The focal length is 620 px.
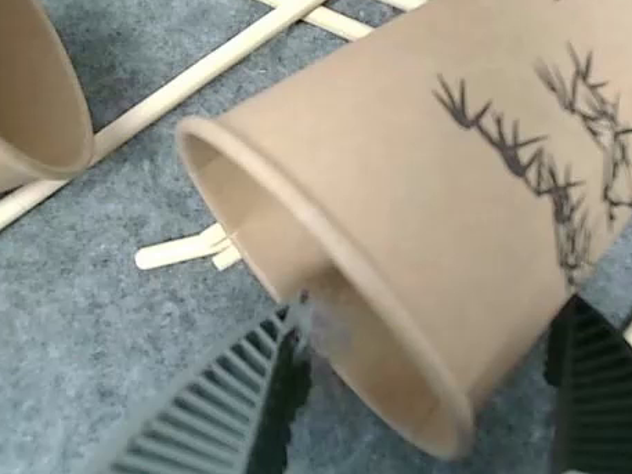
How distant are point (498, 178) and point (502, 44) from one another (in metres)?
0.024

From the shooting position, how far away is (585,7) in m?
0.104

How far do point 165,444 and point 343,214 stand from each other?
4.1cm

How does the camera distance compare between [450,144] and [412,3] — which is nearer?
[450,144]

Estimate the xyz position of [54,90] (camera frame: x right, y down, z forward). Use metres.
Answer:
(-0.064, -0.036, 0.158)

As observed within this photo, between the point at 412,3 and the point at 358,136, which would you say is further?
the point at 412,3

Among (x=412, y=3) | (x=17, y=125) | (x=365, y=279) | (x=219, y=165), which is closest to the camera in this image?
(x=365, y=279)

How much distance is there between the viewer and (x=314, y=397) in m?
0.153

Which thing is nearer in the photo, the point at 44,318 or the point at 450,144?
the point at 450,144

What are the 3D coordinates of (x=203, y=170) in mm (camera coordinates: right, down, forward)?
(-22, -13, 124)

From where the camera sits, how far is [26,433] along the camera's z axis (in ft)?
0.505

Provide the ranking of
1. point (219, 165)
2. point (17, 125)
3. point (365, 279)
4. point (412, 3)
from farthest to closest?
1. point (412, 3)
2. point (17, 125)
3. point (219, 165)
4. point (365, 279)

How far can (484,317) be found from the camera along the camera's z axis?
0.088 metres

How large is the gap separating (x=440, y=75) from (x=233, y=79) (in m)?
0.093

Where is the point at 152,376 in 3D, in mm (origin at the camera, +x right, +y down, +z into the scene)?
(-39, 34, 156)

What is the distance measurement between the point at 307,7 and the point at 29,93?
76mm

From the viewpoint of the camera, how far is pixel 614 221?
10.4cm

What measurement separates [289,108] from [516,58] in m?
0.038

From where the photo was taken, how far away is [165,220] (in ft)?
0.541

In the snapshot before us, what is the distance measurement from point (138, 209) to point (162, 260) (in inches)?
0.61

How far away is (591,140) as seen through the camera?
0.319 ft

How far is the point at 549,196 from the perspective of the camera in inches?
3.67

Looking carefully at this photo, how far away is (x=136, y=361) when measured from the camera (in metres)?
0.157
